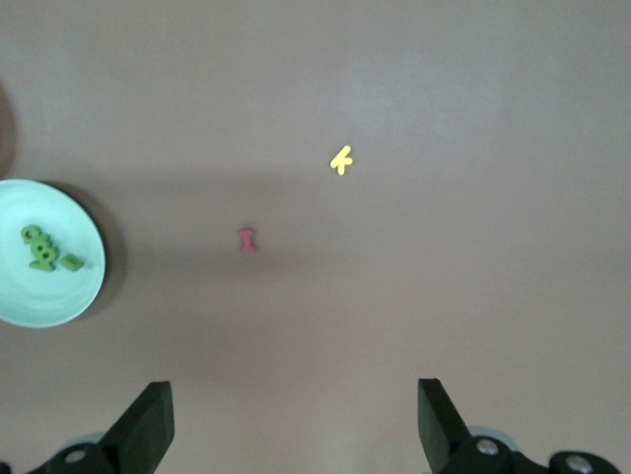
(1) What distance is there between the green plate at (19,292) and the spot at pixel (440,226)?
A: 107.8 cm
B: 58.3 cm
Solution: B: 58.3 cm
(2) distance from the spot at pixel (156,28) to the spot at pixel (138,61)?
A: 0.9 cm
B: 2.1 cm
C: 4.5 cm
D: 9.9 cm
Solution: C: 4.5 cm
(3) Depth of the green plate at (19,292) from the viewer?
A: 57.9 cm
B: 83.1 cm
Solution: A: 57.9 cm
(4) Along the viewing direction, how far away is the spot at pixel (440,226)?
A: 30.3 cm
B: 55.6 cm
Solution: B: 55.6 cm
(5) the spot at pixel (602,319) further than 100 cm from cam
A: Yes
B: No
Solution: B: No
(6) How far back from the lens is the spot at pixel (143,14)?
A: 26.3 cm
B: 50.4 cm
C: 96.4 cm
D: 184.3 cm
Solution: B: 50.4 cm
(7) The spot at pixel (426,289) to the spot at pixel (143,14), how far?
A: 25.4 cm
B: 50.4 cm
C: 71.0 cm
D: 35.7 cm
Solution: B: 50.4 cm
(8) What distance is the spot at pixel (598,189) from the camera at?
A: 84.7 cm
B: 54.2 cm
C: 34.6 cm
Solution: B: 54.2 cm
